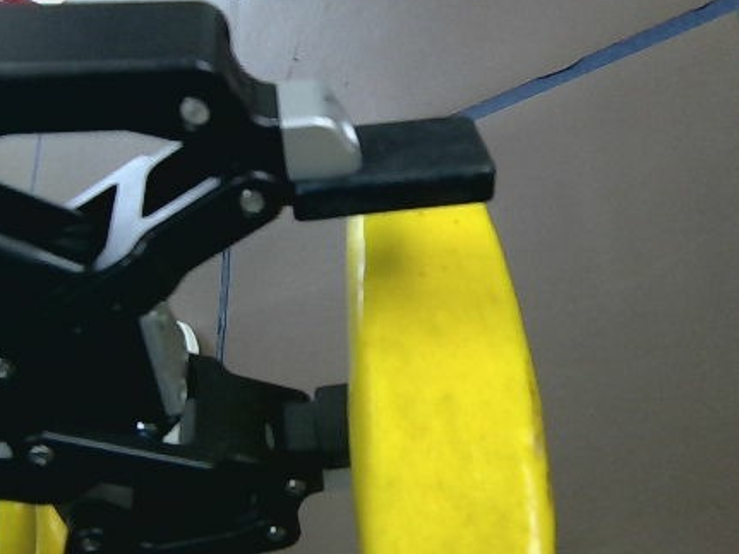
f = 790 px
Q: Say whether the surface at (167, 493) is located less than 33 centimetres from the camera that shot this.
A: yes
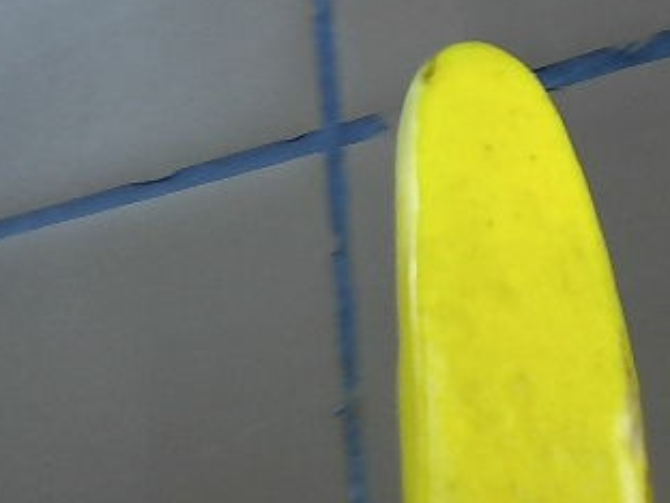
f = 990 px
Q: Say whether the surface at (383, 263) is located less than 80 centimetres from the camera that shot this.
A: yes
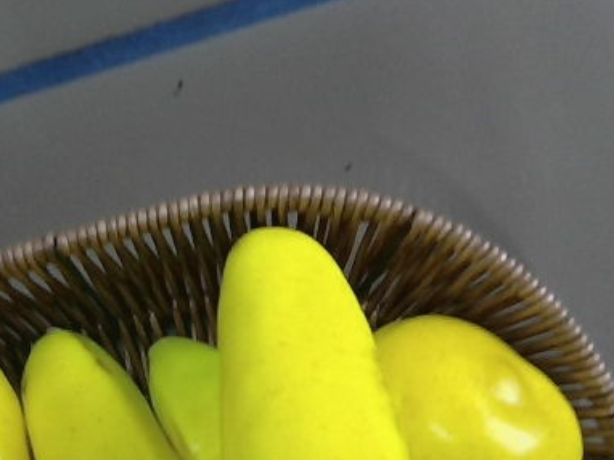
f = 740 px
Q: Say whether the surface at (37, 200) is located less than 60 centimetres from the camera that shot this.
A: yes
